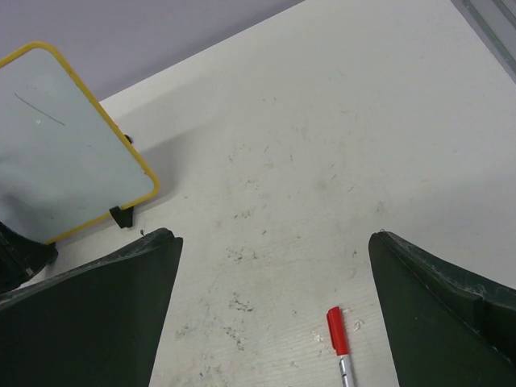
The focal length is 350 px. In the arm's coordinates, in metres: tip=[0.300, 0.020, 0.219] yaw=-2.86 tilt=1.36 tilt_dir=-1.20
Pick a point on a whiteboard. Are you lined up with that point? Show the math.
Whiteboard: at (46, 137)
Spot straight below the gripper: (361, 310)
Offset right in the picture ≈ -0.316 m
Offset up in the picture ≈ 0.187 m
Picture right, in the arm's axes = (cos(yaw), sin(yaw)) = (cos(-2.86), sin(-2.86)) = (-0.961, -0.278)
Picture up, in the arm's axes = (-sin(yaw), cos(yaw)) = (0.278, -0.961)
Move = offset right × picture right + offset up × picture up = -0.316 × (-0.961, -0.278) + 0.187 × (0.278, -0.961) = (0.356, -0.092) m
New position = tip + move = (0.300, 0.020) + (0.356, -0.092) = (0.656, -0.072) m
Distance to move = √(0.356² + (-0.092)²) = 0.368 m
Lined up (within 0.02 m)? 0.368 ≥ 0.02, so no
